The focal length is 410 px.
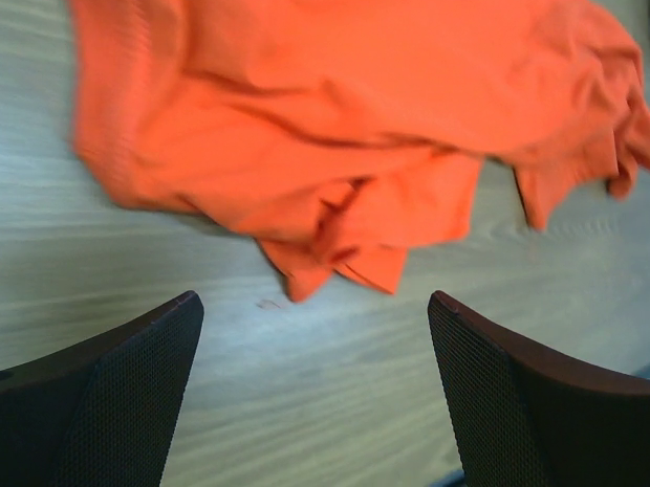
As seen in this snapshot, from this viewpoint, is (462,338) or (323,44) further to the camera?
(323,44)

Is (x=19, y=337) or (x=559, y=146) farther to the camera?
(x=559, y=146)

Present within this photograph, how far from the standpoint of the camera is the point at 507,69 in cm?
29.5

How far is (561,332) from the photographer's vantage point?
1.304ft

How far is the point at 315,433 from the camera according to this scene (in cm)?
23.8

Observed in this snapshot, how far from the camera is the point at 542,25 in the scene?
12.59 inches

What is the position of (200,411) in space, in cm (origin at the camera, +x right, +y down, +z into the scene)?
(-6.1, 8.2, 20.0)

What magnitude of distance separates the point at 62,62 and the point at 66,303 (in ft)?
0.317

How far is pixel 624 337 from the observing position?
48.5cm

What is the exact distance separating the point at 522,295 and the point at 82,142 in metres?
0.342

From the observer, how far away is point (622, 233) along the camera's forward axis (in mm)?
468

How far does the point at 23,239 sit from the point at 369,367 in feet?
0.638

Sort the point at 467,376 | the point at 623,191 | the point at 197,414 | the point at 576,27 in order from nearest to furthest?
the point at 467,376, the point at 197,414, the point at 576,27, the point at 623,191

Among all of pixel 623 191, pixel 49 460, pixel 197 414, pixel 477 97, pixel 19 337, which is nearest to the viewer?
pixel 49 460

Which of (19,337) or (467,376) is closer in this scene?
(467,376)

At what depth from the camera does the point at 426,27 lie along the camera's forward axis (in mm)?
253

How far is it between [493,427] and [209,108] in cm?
16.7

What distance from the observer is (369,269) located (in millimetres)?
246

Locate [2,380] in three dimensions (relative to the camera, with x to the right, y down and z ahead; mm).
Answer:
(-56, 24, 71)

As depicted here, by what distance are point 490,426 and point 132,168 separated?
153 mm

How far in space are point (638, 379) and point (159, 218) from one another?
17.8 centimetres

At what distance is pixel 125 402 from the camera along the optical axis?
0.094m

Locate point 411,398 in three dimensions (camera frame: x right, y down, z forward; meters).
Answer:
(0.060, 0.108, 0.283)
